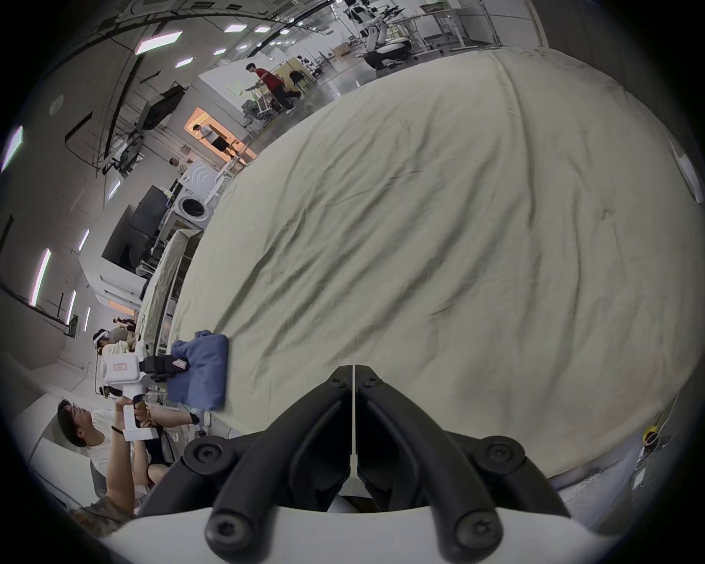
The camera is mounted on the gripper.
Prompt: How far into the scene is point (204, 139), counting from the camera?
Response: 469.5 centimeters

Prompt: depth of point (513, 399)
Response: 11.5 centimeters

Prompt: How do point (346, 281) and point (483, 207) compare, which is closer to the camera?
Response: point (483, 207)

